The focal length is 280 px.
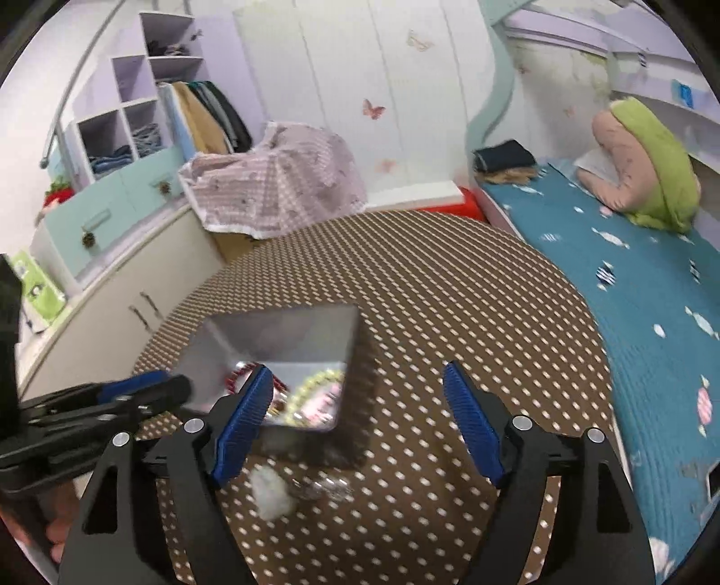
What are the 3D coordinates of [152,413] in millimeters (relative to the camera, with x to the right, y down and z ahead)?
(-108, 61, 110)

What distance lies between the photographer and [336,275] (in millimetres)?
354

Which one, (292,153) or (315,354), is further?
(292,153)

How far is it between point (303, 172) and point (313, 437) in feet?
3.527

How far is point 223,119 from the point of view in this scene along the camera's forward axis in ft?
3.806

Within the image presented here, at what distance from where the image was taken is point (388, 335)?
0.253 meters

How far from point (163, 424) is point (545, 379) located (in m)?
0.359

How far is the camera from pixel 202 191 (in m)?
0.964

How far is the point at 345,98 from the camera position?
128.9cm

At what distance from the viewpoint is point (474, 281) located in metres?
0.277

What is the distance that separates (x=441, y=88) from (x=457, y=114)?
0.182 meters

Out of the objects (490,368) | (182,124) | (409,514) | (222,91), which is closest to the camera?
(409,514)

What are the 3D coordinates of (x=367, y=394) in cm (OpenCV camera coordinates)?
(0.9, 6.4, 18.1)

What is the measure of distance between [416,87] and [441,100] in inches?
6.14

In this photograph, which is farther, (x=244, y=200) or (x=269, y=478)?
(x=244, y=200)

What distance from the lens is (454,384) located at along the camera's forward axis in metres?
0.101

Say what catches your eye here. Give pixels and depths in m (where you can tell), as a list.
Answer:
- teal sheet (630, 270)
- tin (252, 342): 0.240 m
- pearl chain (275, 493)

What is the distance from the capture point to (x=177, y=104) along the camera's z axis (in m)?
0.853
